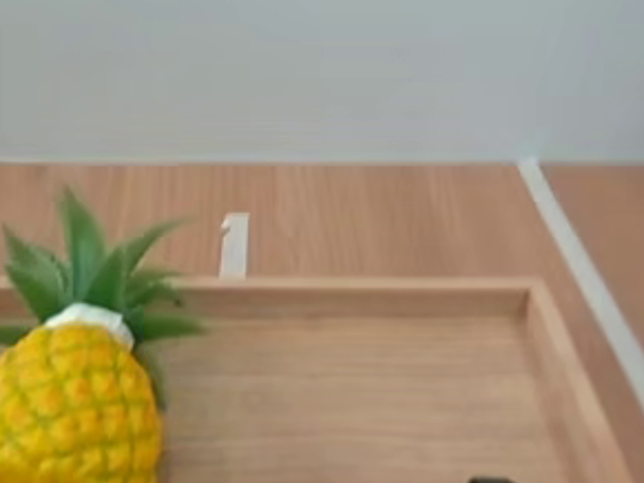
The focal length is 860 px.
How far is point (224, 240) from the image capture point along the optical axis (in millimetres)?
416

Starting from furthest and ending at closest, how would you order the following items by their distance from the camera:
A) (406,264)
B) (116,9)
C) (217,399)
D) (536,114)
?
(536,114) > (116,9) > (406,264) > (217,399)

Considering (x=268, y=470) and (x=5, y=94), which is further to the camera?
(x=5, y=94)

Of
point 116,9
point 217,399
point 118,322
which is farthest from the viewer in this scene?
point 116,9

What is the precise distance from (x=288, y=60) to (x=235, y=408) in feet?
0.71

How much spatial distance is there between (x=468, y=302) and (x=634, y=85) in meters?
0.20

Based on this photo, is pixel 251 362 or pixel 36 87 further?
pixel 36 87

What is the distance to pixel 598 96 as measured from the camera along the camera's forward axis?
1.558ft

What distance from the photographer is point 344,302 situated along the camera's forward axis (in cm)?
34.7

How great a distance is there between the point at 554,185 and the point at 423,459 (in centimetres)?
23.3

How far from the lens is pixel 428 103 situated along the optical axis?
47.2 centimetres

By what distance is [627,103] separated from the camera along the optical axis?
0.48 metres

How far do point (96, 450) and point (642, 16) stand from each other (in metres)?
0.37

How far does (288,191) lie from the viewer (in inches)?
18.02

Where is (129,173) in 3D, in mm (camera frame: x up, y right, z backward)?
(36, -105, -471)

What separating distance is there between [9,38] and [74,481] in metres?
0.29

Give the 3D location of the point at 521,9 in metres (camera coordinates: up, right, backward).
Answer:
(0.119, 0.103, -0.447)

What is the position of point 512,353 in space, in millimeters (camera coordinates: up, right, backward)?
(-44, 74, -332)

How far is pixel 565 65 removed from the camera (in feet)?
1.52

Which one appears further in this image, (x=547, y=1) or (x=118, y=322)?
(x=547, y=1)

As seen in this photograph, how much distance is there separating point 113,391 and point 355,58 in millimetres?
270

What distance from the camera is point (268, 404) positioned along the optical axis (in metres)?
0.31

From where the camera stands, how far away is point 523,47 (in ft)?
1.50
